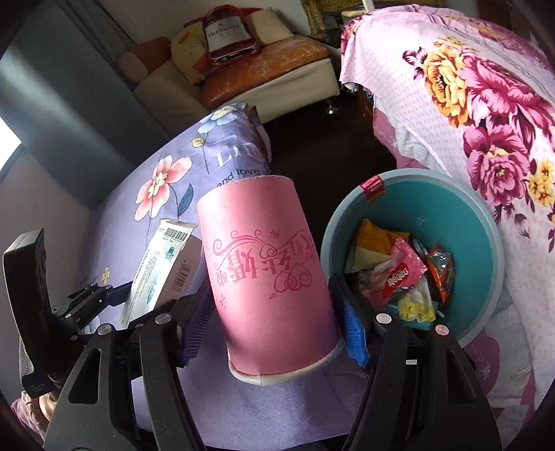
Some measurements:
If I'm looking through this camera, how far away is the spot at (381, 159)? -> 80.8 cm
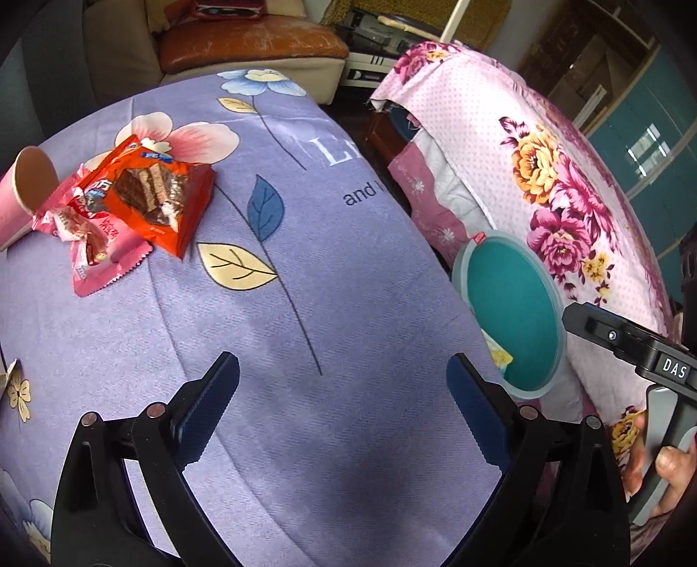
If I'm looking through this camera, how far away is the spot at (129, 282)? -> 13.2 cm
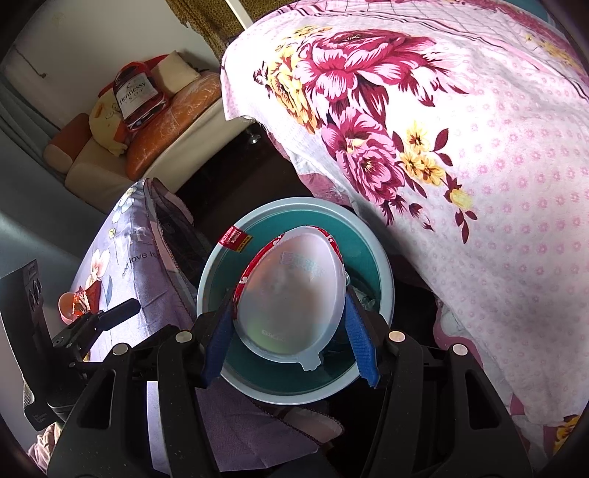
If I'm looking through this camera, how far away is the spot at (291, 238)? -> 12.0 cm
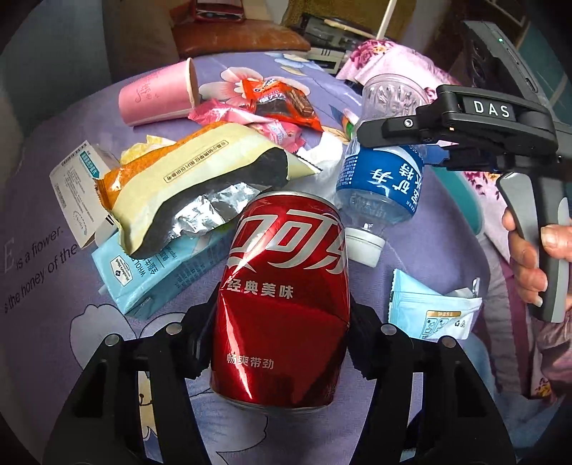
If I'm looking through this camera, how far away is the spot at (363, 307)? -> 9.4 cm
